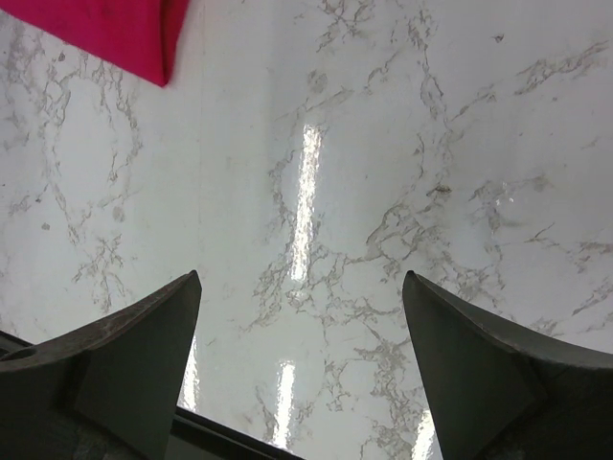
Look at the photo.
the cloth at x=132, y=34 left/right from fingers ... 11.3 centimeters to the left
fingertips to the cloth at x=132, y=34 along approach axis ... 18.4 centimeters
